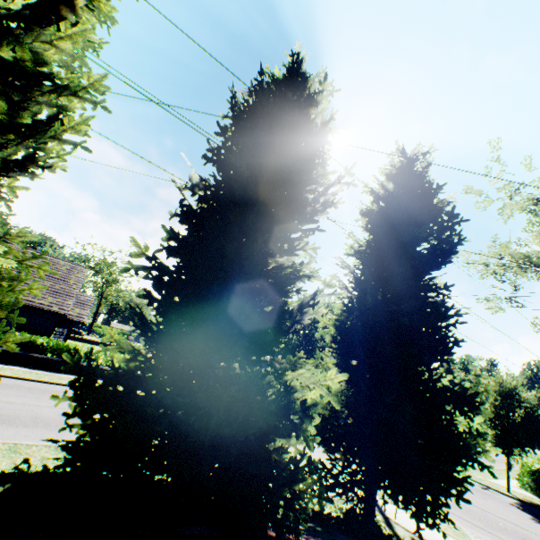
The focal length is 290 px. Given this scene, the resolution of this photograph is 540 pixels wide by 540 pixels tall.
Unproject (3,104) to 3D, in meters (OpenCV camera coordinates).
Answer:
(-3.28, -2.04, 3.57)

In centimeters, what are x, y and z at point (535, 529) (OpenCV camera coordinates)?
(1016, 992, 1082)

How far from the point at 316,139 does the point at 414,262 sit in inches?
216

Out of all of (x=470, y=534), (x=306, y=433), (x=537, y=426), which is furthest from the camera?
(x=537, y=426)

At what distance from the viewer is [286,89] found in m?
6.52

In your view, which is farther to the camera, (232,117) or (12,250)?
(232,117)

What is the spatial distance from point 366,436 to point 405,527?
354 centimetres

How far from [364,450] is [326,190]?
7051 mm

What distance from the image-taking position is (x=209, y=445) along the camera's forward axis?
445 centimetres

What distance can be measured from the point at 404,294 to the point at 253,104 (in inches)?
259

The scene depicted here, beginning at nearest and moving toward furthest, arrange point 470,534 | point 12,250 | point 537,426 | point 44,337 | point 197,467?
point 197,467, point 12,250, point 470,534, point 537,426, point 44,337

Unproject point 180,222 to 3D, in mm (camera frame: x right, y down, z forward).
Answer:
(-1660, -895, 5338)

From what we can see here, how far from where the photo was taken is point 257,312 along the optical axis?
5.01 metres

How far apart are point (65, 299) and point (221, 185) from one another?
71.4 feet

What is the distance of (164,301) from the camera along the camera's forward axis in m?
5.52

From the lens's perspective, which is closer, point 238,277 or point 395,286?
point 238,277

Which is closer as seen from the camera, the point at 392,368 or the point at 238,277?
the point at 238,277

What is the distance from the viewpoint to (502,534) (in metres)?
9.56

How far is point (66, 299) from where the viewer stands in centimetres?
2185

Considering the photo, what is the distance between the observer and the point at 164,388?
590 cm

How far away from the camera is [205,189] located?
6.34 m

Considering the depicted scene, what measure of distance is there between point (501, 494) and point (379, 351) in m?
15.0

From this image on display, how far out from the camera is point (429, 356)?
27.3 ft
